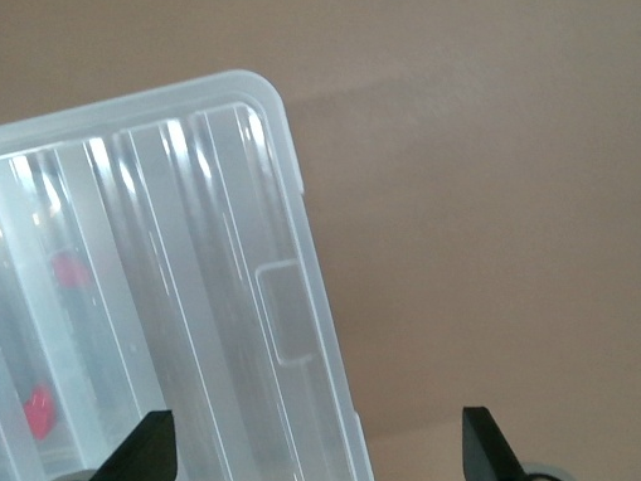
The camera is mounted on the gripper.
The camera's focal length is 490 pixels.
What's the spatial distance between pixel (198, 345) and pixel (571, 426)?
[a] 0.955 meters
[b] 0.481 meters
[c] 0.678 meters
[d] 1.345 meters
[b] 0.481 meters
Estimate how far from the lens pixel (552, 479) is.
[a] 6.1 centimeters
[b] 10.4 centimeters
[b] 10.4 centimeters
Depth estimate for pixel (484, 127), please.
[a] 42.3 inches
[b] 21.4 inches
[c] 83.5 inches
[b] 21.4 inches
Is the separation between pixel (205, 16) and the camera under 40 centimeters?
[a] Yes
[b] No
[b] No
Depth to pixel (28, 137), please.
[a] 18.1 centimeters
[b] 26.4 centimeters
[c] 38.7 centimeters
[c] 38.7 centimeters
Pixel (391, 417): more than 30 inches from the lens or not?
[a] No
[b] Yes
[a] No
